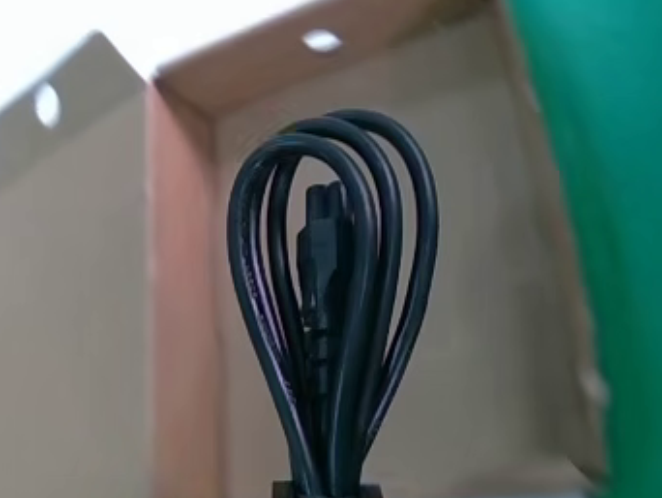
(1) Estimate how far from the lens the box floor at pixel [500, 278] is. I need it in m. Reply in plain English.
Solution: The box floor at pixel [500, 278] has a depth from the camera of 0.333 m.
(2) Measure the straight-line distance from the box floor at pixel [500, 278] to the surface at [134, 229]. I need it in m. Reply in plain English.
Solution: Going straight from the box floor at pixel [500, 278] to the surface at [134, 229] covers 0.174 m.
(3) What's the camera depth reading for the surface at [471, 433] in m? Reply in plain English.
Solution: The range from the camera to the surface at [471, 433] is 0.319 m.
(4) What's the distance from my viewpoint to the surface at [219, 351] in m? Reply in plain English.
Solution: From where the picture was taken, the surface at [219, 351] is about 0.376 m away.
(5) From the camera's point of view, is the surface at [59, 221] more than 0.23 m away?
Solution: yes
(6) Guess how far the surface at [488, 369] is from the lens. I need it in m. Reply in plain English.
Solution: The camera is separated from the surface at [488, 369] by 0.323 m.
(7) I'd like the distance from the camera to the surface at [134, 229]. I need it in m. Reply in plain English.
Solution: The distance from the camera to the surface at [134, 229] is 0.368 m.
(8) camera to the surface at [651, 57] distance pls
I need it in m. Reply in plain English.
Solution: Measured from the camera, the surface at [651, 57] is 0.344 m away.
